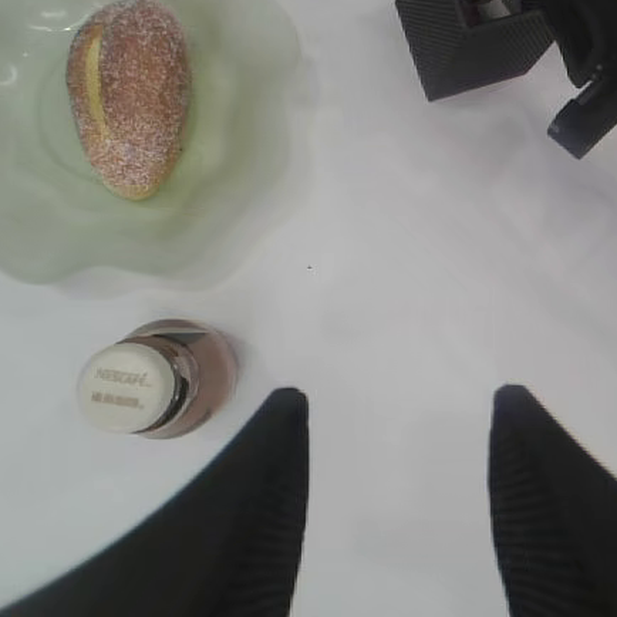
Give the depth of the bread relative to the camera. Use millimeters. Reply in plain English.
Somewhere near 367 mm.
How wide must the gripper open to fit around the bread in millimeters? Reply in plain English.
About 60 mm across.
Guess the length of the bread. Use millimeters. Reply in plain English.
It measures roughly 107 mm.
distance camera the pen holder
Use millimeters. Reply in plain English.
It's roughly 382 mm from the lens.
